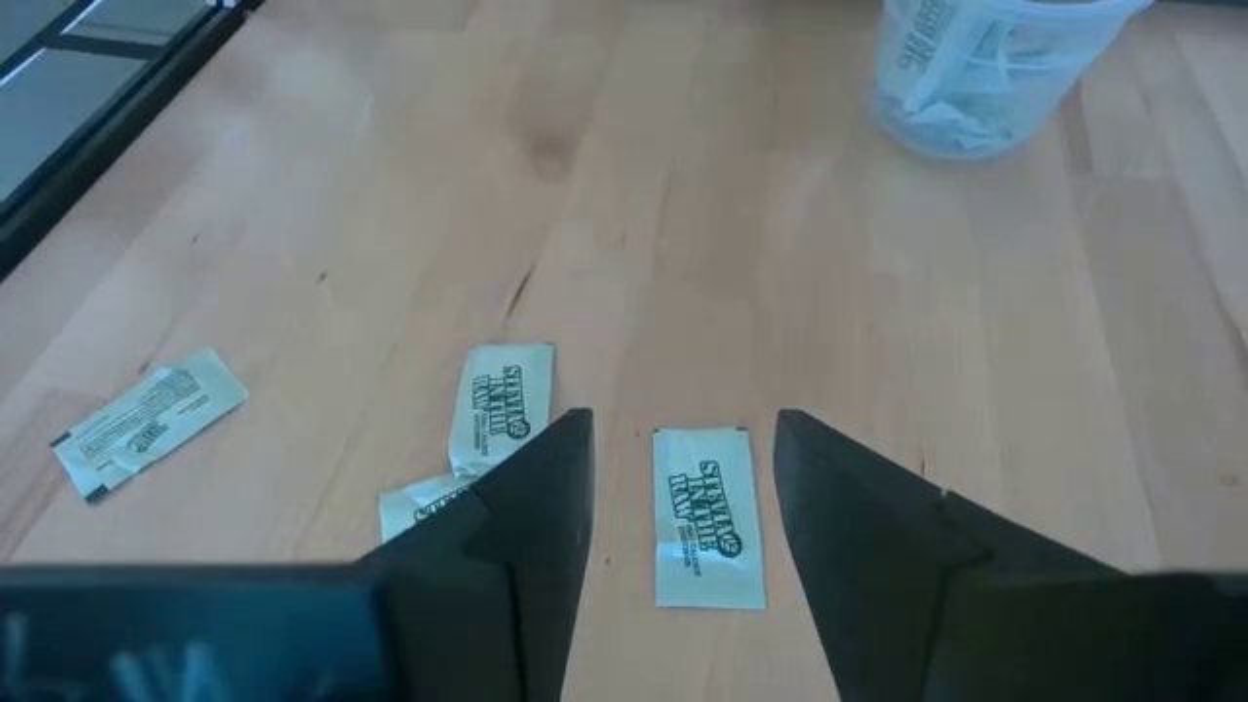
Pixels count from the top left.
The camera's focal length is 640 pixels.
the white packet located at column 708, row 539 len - 0.061 meters
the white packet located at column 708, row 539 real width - 0.034 meters
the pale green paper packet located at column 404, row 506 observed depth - 0.219 meters
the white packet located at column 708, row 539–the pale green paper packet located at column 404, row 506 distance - 0.105 meters
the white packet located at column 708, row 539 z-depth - 0.212 meters
